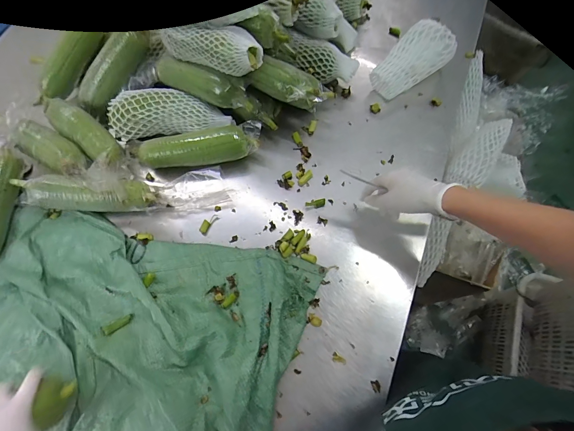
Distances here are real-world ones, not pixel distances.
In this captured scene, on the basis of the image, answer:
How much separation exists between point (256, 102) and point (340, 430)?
0.563 m

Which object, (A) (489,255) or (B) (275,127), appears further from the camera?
(A) (489,255)

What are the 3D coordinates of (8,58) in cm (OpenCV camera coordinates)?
(-62.8, -35.4, 69.9)

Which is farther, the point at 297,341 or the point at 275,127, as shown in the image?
the point at 275,127

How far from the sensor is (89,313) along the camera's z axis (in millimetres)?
518

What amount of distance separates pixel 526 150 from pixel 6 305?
3.643 ft

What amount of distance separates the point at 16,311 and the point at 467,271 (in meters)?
0.918

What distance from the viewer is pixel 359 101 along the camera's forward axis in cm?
64.3

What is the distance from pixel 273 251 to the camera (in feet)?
1.773

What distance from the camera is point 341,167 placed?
23.27 inches

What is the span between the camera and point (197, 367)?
0.488 metres

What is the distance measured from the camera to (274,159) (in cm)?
62.3

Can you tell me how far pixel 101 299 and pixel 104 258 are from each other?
71 mm

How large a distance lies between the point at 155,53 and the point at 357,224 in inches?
20.23

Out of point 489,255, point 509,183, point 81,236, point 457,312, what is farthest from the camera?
point 457,312

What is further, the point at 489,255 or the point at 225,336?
the point at 489,255

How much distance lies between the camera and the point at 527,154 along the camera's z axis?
2.464 feet

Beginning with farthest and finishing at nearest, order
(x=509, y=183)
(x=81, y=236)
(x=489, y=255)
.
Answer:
(x=489, y=255)
(x=509, y=183)
(x=81, y=236)

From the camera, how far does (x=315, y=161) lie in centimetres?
60.1

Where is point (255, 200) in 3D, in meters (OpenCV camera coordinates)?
(-0.060, -0.029, 0.585)

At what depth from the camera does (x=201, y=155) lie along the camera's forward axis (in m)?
0.568

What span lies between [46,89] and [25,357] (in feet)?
1.637

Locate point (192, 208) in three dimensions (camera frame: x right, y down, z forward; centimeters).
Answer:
(-17.9, -1.3, 58.6)
